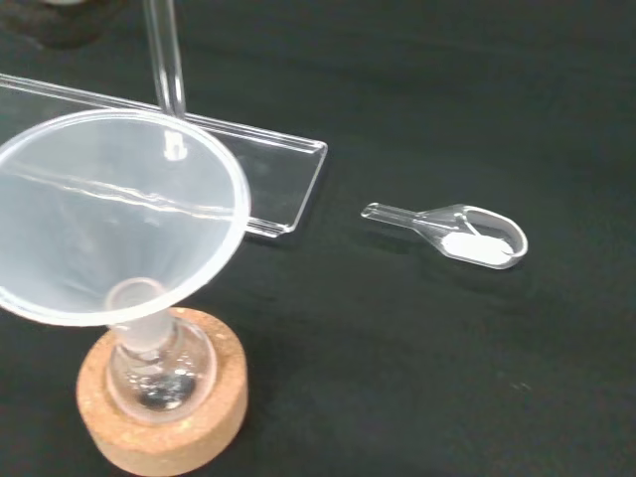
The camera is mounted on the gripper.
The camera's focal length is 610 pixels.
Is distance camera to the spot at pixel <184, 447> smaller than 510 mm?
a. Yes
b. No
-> a
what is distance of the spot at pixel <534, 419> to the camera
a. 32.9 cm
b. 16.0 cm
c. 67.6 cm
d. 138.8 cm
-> a
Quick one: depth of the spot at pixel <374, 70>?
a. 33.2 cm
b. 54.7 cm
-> b
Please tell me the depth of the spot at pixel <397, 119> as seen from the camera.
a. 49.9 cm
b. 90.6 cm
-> a
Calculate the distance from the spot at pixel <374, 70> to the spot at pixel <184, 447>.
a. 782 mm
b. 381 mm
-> b
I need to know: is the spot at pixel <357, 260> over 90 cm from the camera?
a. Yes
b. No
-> b
